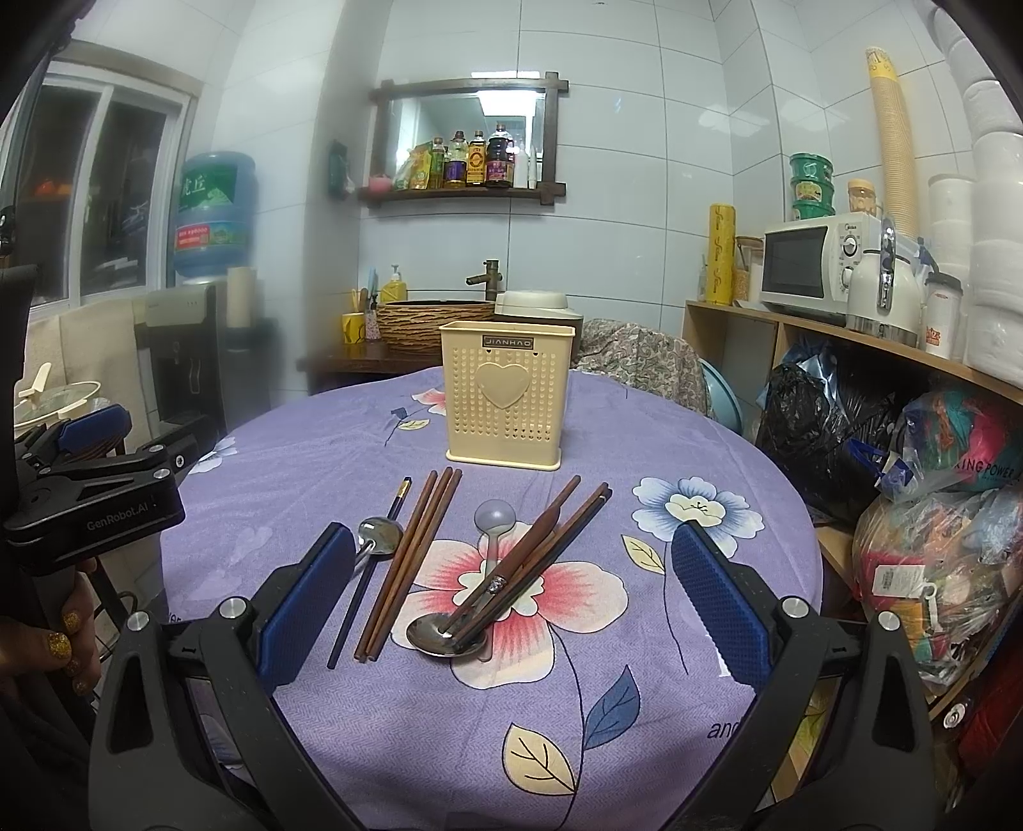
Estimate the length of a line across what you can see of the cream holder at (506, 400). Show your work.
Physical size ~ 13.1 cm
Edge pixels: (445, 389), (566, 399)
Apparent size = sqrt((566 - 445)**2 + (399 - 389)**2) = 121 px
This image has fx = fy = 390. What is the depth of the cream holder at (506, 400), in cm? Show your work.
Distance from the camera = focal length * physical size / apparent size = 390 * 13.1 / 121 = 42.2 cm
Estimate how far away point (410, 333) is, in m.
1.04
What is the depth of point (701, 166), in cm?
119.2
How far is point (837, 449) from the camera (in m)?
0.55
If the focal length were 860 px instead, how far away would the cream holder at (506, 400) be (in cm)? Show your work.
Distance from the camera = focal length * physical size / apparent size = 860 * 13.1 / 121 = 93.1 cm
